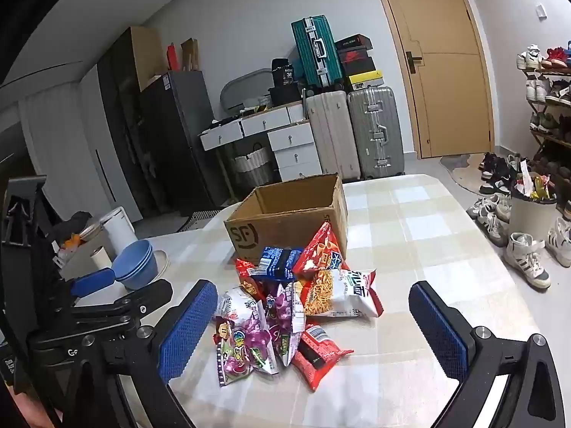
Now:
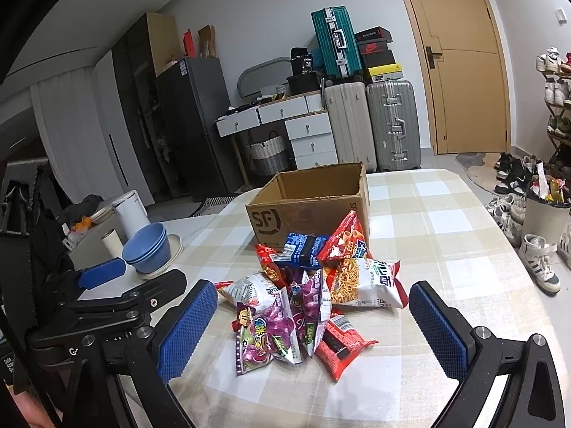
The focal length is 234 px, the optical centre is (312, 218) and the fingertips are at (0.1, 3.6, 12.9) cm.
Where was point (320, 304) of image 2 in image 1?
[293, 317]
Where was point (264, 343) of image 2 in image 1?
[243, 355]
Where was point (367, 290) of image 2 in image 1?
[341, 301]
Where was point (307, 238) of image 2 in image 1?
[282, 251]
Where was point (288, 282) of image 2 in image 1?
[265, 295]
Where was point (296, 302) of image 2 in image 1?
[272, 314]
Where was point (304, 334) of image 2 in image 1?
[280, 345]
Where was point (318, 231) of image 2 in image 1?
[293, 244]
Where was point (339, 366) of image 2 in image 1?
[316, 376]
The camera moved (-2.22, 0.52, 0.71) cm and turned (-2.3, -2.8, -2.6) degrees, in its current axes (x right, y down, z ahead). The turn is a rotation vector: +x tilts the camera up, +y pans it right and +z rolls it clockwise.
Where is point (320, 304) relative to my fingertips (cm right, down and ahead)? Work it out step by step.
Same point in image 1: (293, 317)
Lens distortion: too large to triangulate
Depth: about 23.1 cm
Right of the camera: about 0.8 cm
Down from the camera: about 8.9 cm
From the fingertips = (right, down, depth) - fingertips = (0.8, 8.9, 23.1) - (0.1, 3.6, 12.9) = (0.7, 5.3, 10.2) cm
If I closed now, would that point be between the fingertips? no
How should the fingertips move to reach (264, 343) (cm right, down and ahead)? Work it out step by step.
Same point in image 1: (243, 355)
Lens distortion: too large to triangulate
Depth: about 23.7 cm
Right of the camera: about -5.5 cm
Down from the camera: about 14.3 cm
From the fingertips = (right, down, depth) - fingertips = (-5.5, 14.3, 23.7) - (0.1, 3.6, 12.9) = (-5.6, 10.7, 10.8) cm
If I closed now, would that point be between the fingertips? no
